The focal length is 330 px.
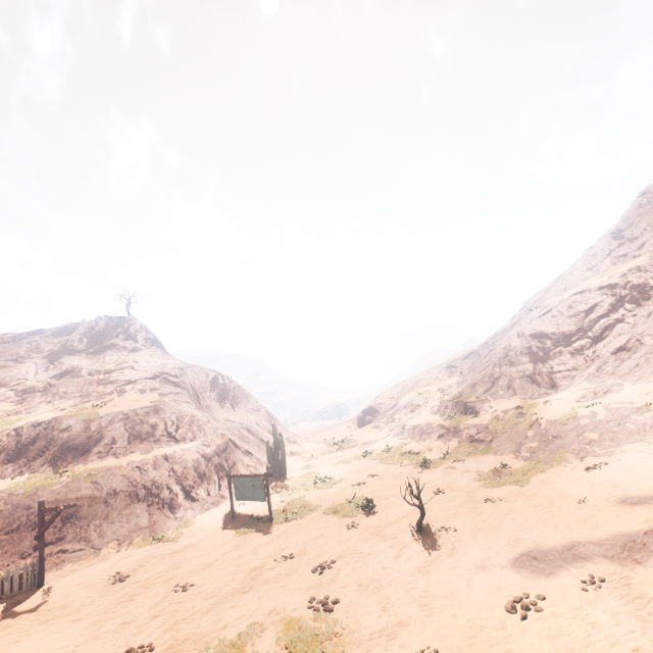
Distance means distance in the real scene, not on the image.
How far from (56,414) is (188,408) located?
345 inches

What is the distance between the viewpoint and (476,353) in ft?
154

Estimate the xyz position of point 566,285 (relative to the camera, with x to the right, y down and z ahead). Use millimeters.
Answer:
(27598, -4746, 37500)

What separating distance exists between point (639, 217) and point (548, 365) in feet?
70.0

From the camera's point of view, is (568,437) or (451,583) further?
(568,437)

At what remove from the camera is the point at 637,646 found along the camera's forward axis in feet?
17.9

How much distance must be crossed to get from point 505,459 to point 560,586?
38.4 ft

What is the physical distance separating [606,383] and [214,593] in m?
21.7

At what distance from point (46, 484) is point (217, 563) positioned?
11.1m

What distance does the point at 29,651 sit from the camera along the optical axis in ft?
28.6

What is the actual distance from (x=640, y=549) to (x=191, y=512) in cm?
1883

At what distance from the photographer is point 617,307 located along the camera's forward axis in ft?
73.2

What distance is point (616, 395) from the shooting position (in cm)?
1667

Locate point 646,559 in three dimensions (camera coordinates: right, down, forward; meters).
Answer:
(7.08, 5.16, 7.22)

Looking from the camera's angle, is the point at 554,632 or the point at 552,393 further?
the point at 552,393

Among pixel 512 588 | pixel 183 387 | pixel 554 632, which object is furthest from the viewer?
pixel 183 387

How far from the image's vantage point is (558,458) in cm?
1510

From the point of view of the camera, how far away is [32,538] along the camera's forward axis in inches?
565

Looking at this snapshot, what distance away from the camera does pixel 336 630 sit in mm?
7359

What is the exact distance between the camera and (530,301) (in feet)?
161

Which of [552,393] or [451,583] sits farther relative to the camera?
[552,393]

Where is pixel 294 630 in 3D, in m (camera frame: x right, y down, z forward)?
(-0.76, 7.20, 7.75)

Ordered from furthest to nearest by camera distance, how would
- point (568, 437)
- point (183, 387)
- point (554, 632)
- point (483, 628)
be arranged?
point (183, 387) → point (568, 437) → point (483, 628) → point (554, 632)
